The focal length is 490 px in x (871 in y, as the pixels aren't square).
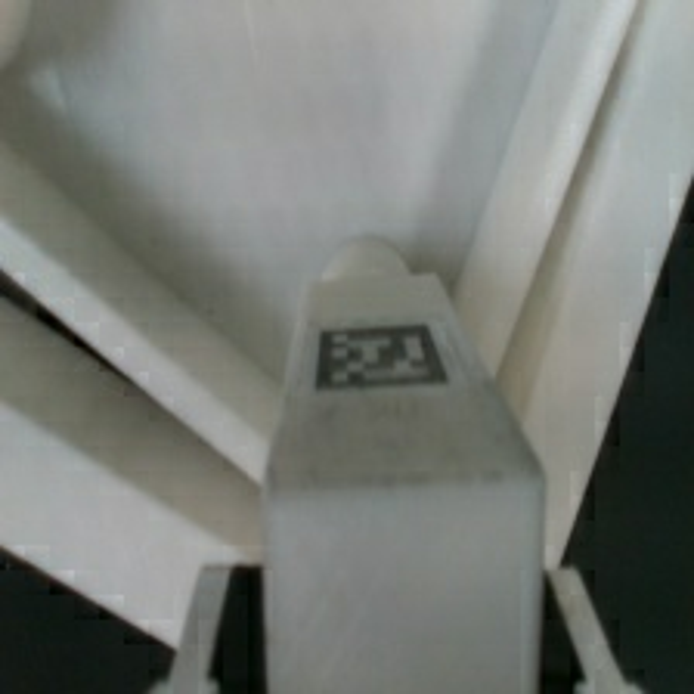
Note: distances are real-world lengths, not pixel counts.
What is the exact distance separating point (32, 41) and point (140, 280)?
0.039 meters

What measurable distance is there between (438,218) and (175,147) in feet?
0.223

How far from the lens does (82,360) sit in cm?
12.0

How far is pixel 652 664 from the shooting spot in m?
0.158

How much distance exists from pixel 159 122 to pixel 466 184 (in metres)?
0.078

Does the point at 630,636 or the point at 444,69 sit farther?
the point at 630,636

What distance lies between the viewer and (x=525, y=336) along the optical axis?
113 millimetres

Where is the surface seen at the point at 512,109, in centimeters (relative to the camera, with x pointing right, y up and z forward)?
(4.2, 3.4, 12.7)

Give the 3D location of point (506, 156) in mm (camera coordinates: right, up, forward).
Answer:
(40, 27, 128)

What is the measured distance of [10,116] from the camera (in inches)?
4.61

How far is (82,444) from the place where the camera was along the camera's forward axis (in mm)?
113

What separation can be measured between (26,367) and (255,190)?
0.058 meters

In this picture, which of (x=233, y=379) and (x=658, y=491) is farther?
(x=658, y=491)

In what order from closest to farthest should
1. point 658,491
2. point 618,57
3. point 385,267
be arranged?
point 618,57 → point 385,267 → point 658,491

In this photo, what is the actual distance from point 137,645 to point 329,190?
0.093m

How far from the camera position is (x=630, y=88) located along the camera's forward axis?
4.15 inches

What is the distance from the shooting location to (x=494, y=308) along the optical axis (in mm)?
114

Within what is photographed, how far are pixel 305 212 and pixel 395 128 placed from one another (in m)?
0.026

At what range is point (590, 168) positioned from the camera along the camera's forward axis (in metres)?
0.108

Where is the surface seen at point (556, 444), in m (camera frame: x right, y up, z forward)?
(0.049, -0.014, 0.117)

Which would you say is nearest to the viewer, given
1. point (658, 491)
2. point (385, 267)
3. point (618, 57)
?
point (618, 57)

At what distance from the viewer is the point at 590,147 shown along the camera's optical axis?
10.7cm
